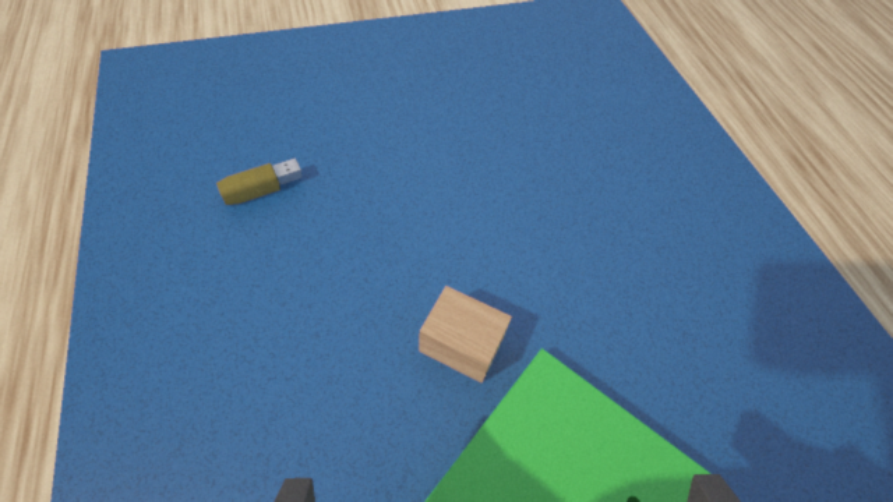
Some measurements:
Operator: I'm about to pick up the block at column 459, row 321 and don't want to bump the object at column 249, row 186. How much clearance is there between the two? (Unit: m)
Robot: 0.099 meters
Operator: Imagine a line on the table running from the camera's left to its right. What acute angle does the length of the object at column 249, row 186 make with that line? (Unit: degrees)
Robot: 28°
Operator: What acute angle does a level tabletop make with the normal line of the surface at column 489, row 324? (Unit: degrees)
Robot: 90°
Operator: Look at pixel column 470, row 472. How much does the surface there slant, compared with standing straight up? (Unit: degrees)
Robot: 90°
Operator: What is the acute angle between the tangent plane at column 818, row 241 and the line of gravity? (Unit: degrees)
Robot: 88°
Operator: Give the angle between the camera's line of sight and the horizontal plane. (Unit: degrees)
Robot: 57°
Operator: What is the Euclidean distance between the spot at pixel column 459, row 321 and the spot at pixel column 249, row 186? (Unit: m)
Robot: 0.123 meters
